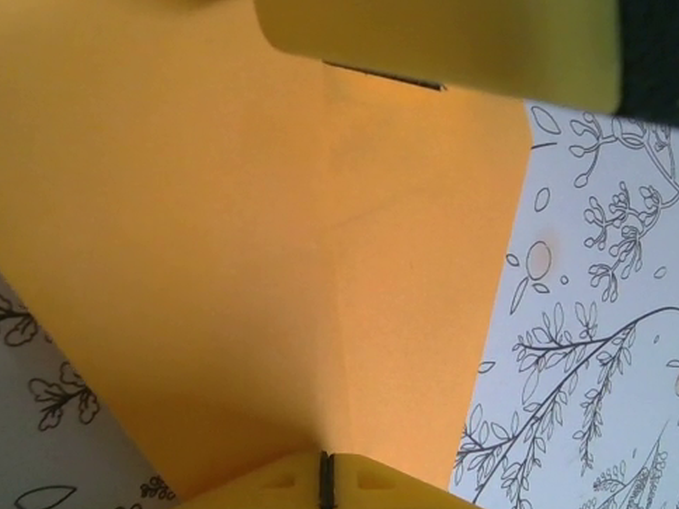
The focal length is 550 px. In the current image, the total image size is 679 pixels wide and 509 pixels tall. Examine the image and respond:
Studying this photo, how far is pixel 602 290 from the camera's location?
0.14m

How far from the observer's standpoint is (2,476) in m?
0.07

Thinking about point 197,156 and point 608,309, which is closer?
point 197,156

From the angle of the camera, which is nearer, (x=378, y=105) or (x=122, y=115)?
(x=122, y=115)

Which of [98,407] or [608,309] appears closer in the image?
[98,407]

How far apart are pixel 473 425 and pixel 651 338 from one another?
7.7cm

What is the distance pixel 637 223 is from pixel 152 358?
0.442ft

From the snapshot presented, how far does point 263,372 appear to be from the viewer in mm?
83

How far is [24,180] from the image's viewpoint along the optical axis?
63 mm

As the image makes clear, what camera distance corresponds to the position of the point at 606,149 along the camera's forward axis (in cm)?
14.0

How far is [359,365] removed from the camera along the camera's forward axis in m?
0.10

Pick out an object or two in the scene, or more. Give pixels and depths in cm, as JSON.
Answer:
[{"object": "paper", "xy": [226, 253], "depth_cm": 7.8}]

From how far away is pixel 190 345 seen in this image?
2.97 inches

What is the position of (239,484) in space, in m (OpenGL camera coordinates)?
(-0.014, -0.033, -0.076)

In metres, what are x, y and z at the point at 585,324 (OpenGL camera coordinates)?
(0.063, -0.018, -0.141)

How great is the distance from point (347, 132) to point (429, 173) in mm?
20

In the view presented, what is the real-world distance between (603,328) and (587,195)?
0.04 m

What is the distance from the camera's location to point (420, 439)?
0.11m
